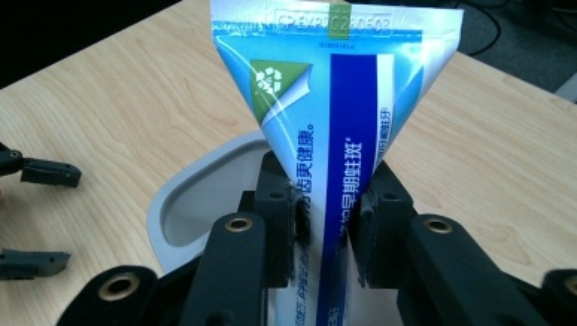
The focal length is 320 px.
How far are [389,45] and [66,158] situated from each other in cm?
33.0

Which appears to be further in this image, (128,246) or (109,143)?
(109,143)

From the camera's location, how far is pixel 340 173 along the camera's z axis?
83 millimetres

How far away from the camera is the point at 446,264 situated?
0.061 m

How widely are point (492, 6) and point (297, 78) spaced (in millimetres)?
1881

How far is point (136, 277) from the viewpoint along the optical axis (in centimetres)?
6.2

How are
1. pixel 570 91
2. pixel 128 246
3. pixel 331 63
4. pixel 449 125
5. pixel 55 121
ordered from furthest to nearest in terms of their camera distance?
pixel 570 91, pixel 55 121, pixel 449 125, pixel 128 246, pixel 331 63

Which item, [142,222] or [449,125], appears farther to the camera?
[449,125]

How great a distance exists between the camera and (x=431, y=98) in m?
0.315

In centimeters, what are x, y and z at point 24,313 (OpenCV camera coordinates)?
(-18.5, 10.6, 22.8)

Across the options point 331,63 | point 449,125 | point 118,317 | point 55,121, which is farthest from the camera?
point 55,121

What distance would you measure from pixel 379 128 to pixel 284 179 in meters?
0.028

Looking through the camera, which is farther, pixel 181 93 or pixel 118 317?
pixel 181 93

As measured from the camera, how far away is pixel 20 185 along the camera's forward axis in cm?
29.2

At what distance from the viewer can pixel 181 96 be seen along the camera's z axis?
1.121ft

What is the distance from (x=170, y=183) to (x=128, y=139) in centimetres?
20.0

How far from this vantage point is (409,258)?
7.4 cm

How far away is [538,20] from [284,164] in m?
1.875

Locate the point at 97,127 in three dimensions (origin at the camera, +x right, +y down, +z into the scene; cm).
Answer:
(-19.2, -3.6, 32.7)

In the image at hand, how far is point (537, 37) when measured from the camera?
136.5cm

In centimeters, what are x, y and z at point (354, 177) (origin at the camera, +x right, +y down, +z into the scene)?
(1.7, 0.4, 8.3)

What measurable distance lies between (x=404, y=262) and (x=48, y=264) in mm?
245

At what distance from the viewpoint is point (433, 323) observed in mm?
64
